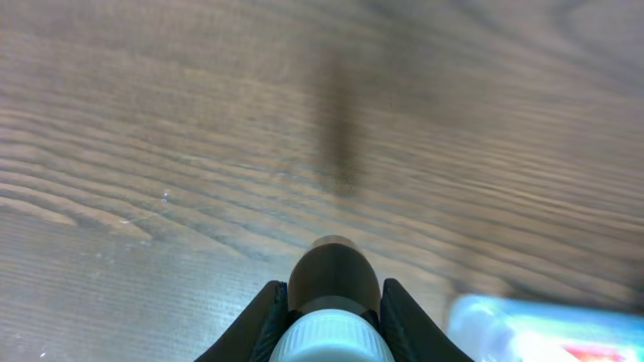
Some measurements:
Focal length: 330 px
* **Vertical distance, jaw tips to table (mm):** 165
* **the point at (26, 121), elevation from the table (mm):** 0
